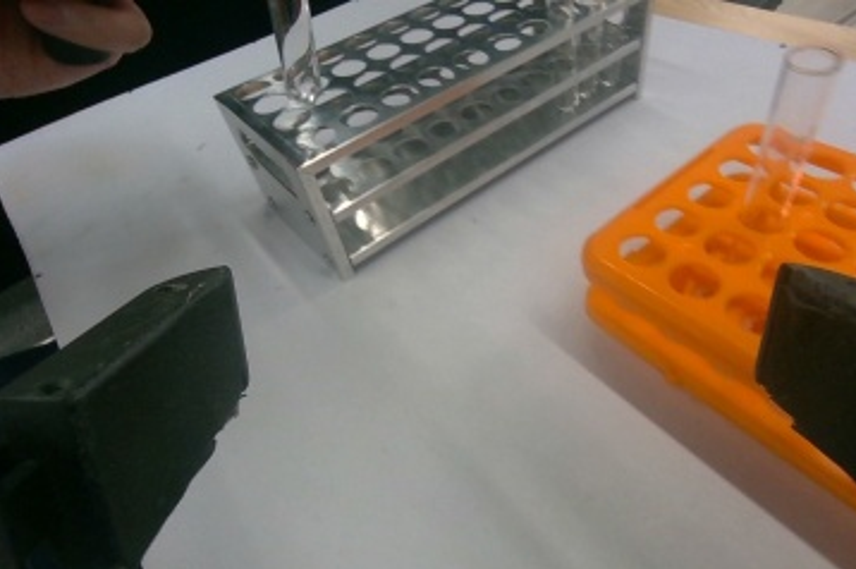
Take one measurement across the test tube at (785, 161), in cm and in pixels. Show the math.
Physical span ≈ 6.9 cm
Edge pixels: (767, 230), (817, 45)
Apparent span = √((817 − 767)² + (230 − 45)²) = 192 px
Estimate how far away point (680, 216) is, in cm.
21.2
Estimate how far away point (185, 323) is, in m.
0.073
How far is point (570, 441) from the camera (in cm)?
20.2
